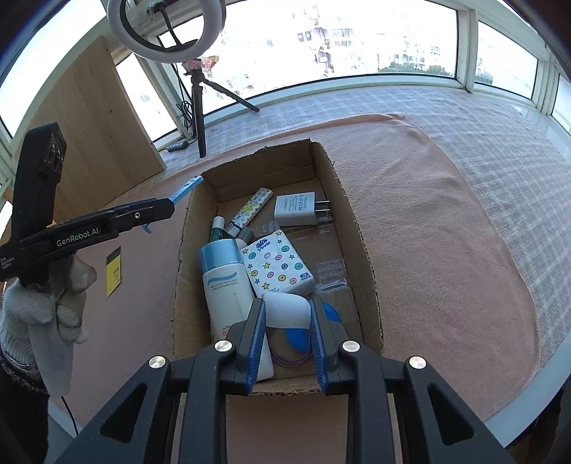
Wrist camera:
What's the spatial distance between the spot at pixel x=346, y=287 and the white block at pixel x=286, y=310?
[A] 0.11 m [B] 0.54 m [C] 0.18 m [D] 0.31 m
A
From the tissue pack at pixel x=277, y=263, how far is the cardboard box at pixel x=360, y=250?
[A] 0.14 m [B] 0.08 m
B
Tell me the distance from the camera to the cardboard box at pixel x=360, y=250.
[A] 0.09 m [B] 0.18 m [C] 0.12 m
B
